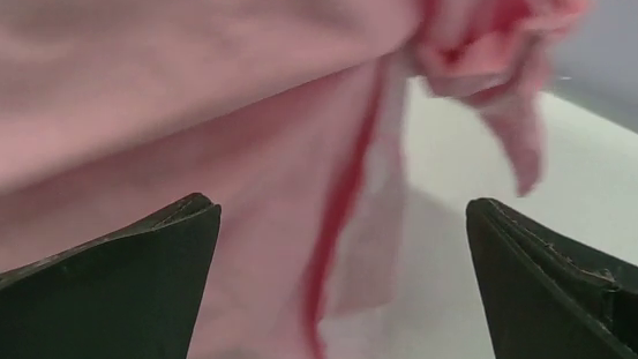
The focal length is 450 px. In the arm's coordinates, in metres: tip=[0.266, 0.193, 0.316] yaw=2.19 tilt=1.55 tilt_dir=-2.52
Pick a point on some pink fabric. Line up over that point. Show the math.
Pink fabric: pixel (211, 50)
Where the gripper would land: (337, 343)
Gap right in the picture ≈ -0.046 m
Gap up in the picture ≈ 0.047 m
Picture right, in the arm's axes = (cos(yaw), sin(yaw)) = (cos(2.19), sin(2.19)) = (-0.580, 0.814)
Picture up, in the arm's axes = (-sin(yaw), cos(yaw)) = (-0.814, -0.580)
Move = gap right × picture right + gap up × picture up = -0.046 × (-0.580, 0.814) + 0.047 × (-0.814, -0.580) = (-0.012, -0.065) m
Goal = tip + move = (0.266, 0.193) + (-0.012, -0.065) = (0.254, 0.128) m
Length of the move = √((-0.012)² + (-0.065)²) = 0.066 m
Already lined up (within 0.02 m)? 0.066 ≥ 0.02, so no
